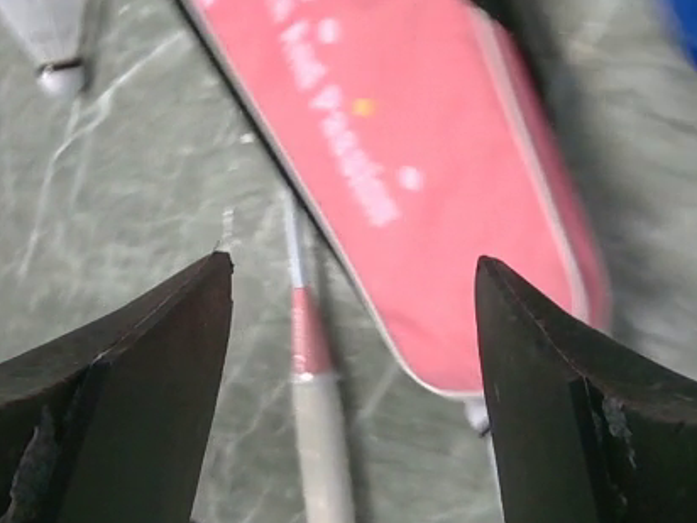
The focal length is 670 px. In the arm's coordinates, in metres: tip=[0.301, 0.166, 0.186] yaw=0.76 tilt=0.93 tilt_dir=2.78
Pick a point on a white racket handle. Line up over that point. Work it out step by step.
White racket handle: pixel (318, 412)
Going straight down, the gripper lands at: (528, 217)
Error right in the image ≈ -0.118 m
Error up in the image ≈ -0.113 m
Image right, in the arm's axes = (cos(yaw), sin(yaw)) = (cos(0.76), sin(0.76)) = (0.725, 0.689)
Image up, in the arm's axes = (-sin(yaw), cos(yaw)) = (-0.689, 0.725)
Move = error right · image right + error up · image up = -0.118 · (0.725, 0.689) + (-0.113) · (-0.689, 0.725) = (-0.008, -0.163) m
Goal = tip + move = (0.301, 0.166) + (-0.008, -0.163) = (0.293, 0.003) m
Length of the move = √((-0.008)² + (-0.163)²) = 0.163 m
Lined up before the move (within 0.02 m)? 0.163 ≥ 0.02, so no
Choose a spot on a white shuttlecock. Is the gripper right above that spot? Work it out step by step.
White shuttlecock: pixel (41, 7)
Going straight down, the gripper lands at: (528, 217)
Error right in the image ≈ -0.353 m
Error up in the image ≈ 0.120 m
Image right, in the arm's axes = (cos(yaw), sin(yaw)) = (cos(0.76), sin(0.76)) = (0.725, 0.689)
Image up, in the arm's axes = (-sin(yaw), cos(yaw)) = (-0.689, 0.725)
Move = error right · image right + error up · image up = -0.353 · (0.725, 0.689) + 0.120 · (-0.689, 0.725) = (-0.339, -0.156) m
Goal = tip + move = (0.301, 0.166) + (-0.339, -0.156) = (-0.038, 0.010) m
Length of the move = √((-0.339)² + (-0.156)²) = 0.373 m
Lined up (within 0.02 m)? 0.373 ≥ 0.02, so no
